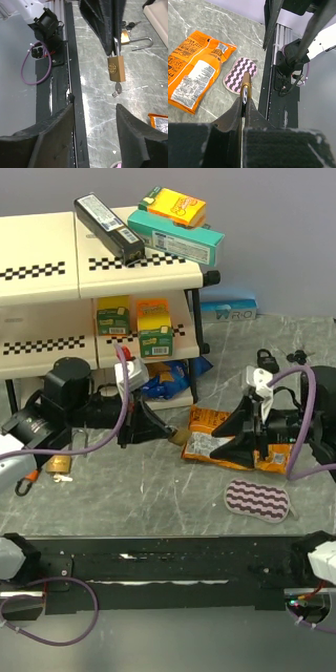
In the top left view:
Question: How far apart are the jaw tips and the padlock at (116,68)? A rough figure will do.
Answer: 6 centimetres.

